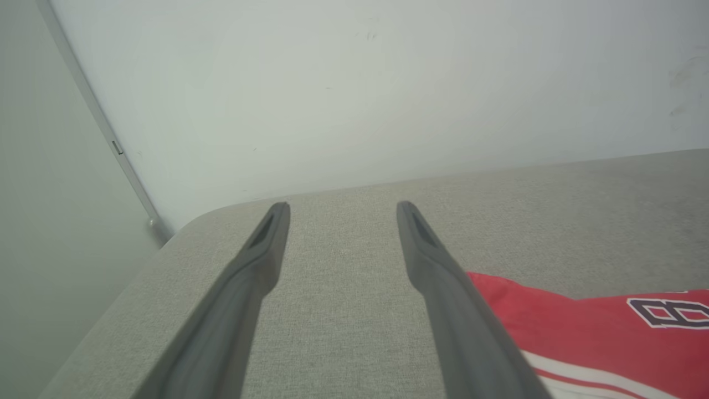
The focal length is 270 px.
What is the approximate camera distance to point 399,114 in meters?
0.631

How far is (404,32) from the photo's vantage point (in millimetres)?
556

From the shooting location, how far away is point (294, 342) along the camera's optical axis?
0.236 meters

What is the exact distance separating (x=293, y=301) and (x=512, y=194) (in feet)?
1.093

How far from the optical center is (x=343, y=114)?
2.079 ft

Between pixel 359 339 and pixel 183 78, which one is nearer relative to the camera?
pixel 359 339

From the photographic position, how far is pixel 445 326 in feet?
0.211

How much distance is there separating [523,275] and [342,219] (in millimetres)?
232

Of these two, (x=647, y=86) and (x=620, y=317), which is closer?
(x=620, y=317)

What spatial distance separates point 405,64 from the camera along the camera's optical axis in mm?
582

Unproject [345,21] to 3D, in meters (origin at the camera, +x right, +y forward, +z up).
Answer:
(-0.017, 0.548, 0.341)

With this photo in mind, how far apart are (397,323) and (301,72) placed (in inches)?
21.16

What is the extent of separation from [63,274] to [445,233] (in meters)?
0.724

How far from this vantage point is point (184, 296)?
0.311 metres

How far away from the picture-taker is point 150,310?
0.995ft

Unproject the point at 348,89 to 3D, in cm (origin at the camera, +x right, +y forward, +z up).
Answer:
(-1.3, 60.8, 22.4)

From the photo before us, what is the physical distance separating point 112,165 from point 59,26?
0.314 metres

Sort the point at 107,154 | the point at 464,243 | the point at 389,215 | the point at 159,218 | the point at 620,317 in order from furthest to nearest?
the point at 159,218 > the point at 107,154 > the point at 389,215 > the point at 464,243 > the point at 620,317

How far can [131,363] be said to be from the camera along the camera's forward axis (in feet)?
0.805

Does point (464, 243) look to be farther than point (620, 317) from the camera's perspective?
Yes

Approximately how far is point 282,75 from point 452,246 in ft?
1.657

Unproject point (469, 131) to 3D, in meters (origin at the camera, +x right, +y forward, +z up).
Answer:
(0.276, 0.646, 0.138)

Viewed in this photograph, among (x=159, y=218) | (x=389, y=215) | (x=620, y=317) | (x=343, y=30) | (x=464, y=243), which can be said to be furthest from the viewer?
(x=159, y=218)
